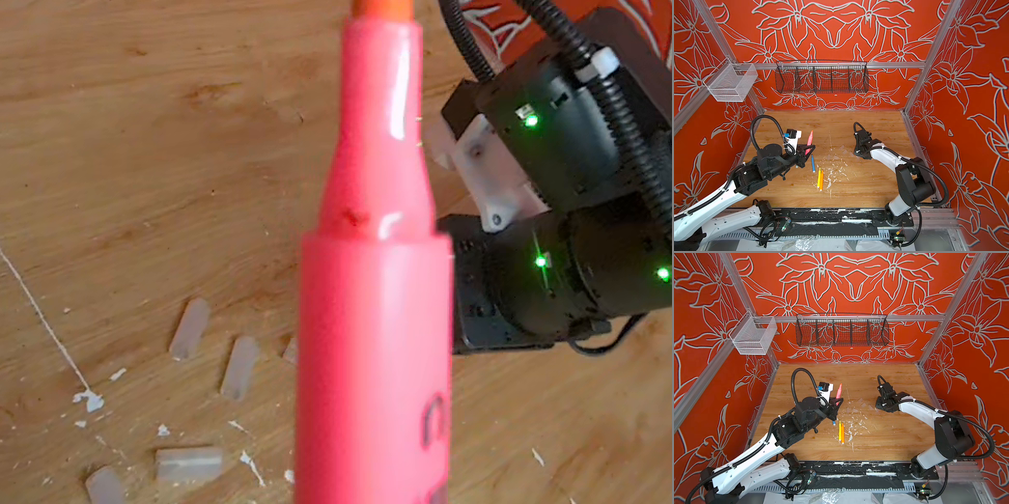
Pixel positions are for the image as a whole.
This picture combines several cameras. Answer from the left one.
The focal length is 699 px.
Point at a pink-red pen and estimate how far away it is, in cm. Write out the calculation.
Location: (376, 259)
Opposite edges: (296, 377), (450, 380)
Apparent span = sqrt((450 - 296)^2 + (380 - 377)^2) = 154 px
Physical span: about 1.4 cm
Depth = focal length * physical span / apparent span = 699 * 1.4 / 154 = 6.4 cm
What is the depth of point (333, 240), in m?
0.064
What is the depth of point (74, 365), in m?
0.420
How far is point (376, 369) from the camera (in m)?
0.062
